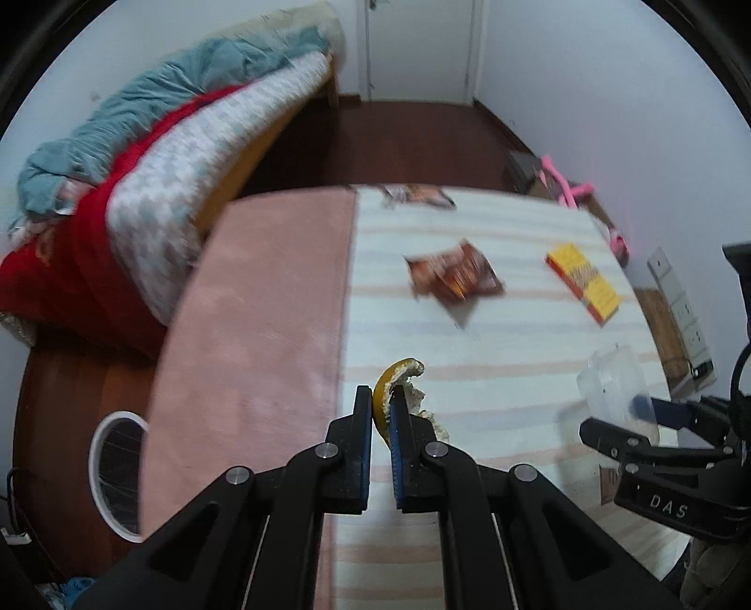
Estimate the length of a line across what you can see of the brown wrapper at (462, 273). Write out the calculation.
Physical size ~ 7.8 cm
Edges: (412, 289), (490, 265)
Size in pixels = sqrt((490 - 412)**2 + (289 - 265)**2) = 82 px
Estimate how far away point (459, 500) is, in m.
0.05
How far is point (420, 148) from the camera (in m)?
1.30
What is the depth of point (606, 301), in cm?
24.8
